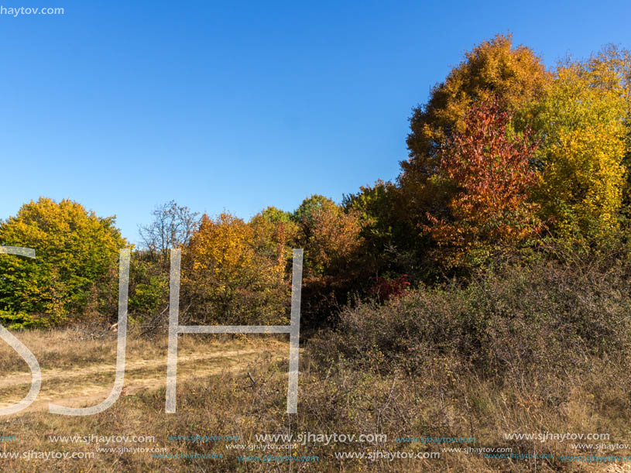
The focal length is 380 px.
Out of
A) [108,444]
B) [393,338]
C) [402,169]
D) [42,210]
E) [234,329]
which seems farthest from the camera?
[42,210]

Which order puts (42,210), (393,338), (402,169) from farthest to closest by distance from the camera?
(42,210) > (402,169) > (393,338)

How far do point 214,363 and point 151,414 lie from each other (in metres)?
4.85

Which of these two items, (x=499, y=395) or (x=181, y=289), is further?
(x=181, y=289)

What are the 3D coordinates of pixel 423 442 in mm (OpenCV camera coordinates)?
(1400, 2688, 5038)

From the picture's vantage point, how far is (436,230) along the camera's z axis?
1370cm

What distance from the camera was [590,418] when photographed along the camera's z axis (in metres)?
5.17

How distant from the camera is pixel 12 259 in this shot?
26.3 meters

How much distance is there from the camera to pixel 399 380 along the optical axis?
6960 mm

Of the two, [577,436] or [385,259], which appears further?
[385,259]

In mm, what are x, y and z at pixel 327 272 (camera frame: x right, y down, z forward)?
(681, 2007, 21541)

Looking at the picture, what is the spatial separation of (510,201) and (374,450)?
34.2ft

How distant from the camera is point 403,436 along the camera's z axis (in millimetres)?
5063

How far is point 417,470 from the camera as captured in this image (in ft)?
14.7

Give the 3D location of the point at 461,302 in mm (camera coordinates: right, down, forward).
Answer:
(3301, 1491, 8755)

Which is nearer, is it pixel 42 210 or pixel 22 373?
pixel 22 373

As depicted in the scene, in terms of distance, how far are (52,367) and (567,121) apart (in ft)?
66.5

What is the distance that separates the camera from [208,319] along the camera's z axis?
1754 cm

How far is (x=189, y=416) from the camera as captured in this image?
6.85 m

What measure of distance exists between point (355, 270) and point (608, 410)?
1518 centimetres

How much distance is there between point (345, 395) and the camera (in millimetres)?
5877

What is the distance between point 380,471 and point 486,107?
13.3 m

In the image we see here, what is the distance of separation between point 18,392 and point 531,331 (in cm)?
1089
